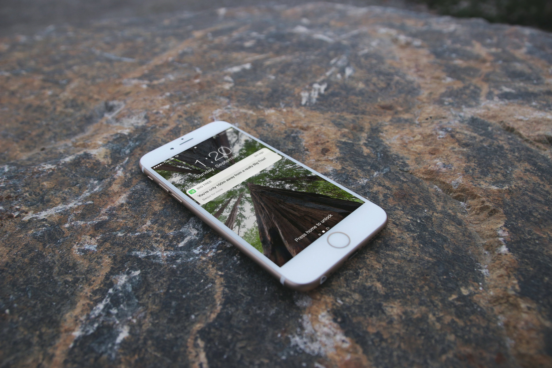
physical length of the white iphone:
12.5 cm
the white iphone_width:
5.9 cm
